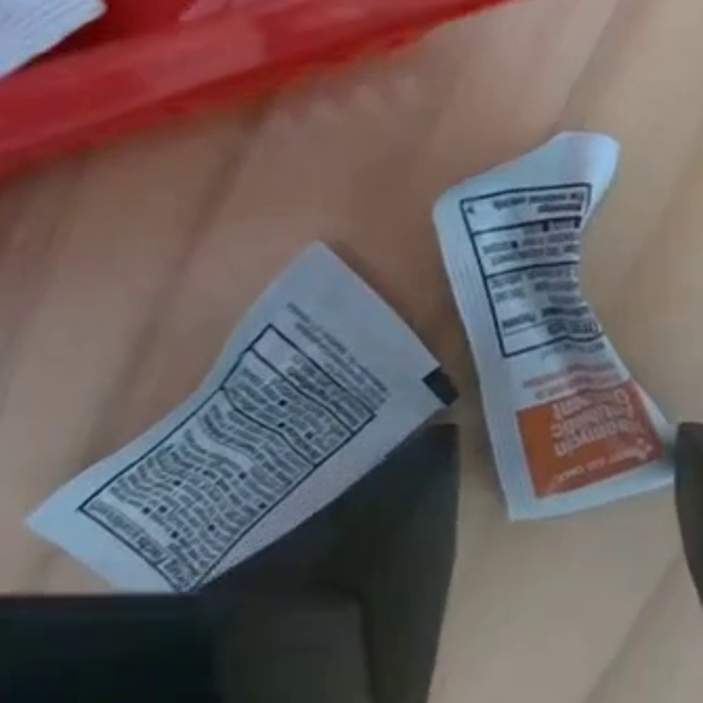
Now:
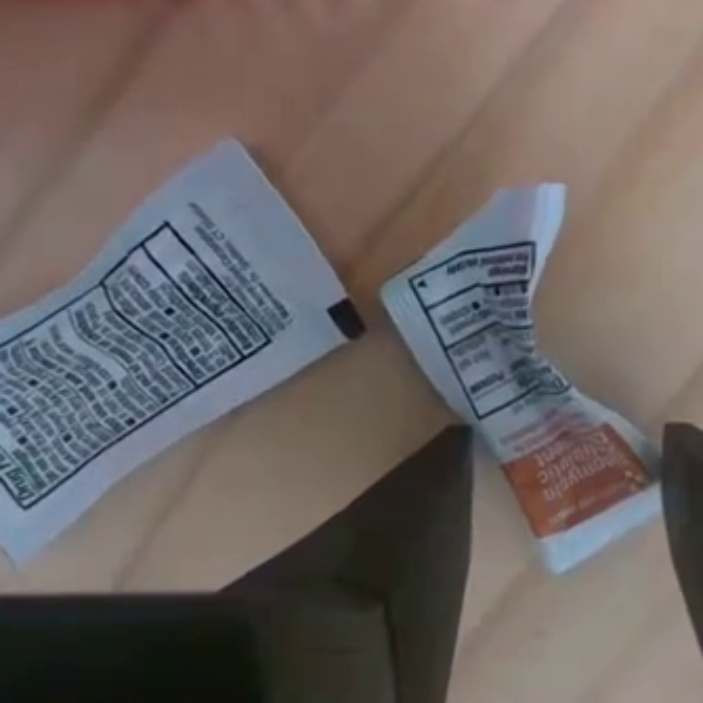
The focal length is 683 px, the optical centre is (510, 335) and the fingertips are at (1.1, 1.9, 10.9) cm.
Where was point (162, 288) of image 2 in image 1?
[274, 383]
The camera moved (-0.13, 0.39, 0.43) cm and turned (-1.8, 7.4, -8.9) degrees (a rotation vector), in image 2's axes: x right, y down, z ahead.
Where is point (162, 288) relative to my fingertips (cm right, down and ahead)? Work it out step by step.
Same point in image 1: (274, 383)
Lens distortion: small
Without the rotation = (274, 383) rotated by (1.8, -7.4, 8.9) degrees = (167, 317)
Parallax in y = 317 - 288 = 29 px
Pixels from centre = 317 - 335 = -18 px
Depth = (focal length * move down - pixels from centre * move ahead) / parallax = (683 * 0.39 - (-18) * 0.43) / 29 = (266.37 - (-7.74)) / 29 = 274.11 / 29 = 9.5 cm
Right of the camera = (x - centre x) * depth / focal length = (162 - 510) * 9.5 / 683 = -4.8 cm
Down from the camera = (y - centre y) * depth / focal length = (288 - 335) * 9.5 / 683 = -0.7 cm
Offset = (right, down, depth) - fingertips = (-4.8, -0.7, 9.5) - (1.1, 1.9, 10.9) = (-5.9, -2.6, -1.4) cm
If I closed now, would that point be between the fingertips? no
